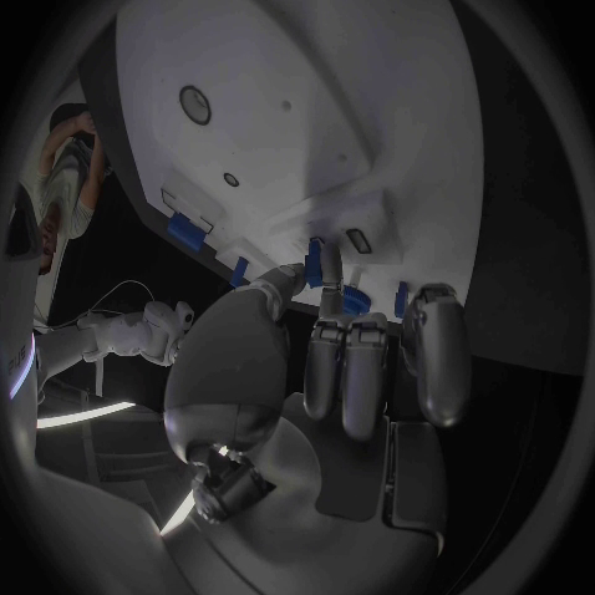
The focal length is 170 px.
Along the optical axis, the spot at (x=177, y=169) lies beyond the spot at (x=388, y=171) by 60 millimeters.
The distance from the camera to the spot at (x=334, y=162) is 69 millimeters.
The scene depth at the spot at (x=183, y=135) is 77 millimeters.
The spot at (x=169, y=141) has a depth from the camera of 83 millimeters.
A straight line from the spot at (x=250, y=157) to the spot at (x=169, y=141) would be 73 millimeters long.
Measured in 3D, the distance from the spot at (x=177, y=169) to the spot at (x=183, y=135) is 68 millimeters.
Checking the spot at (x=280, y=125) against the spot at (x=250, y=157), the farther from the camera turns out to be the spot at (x=250, y=157).
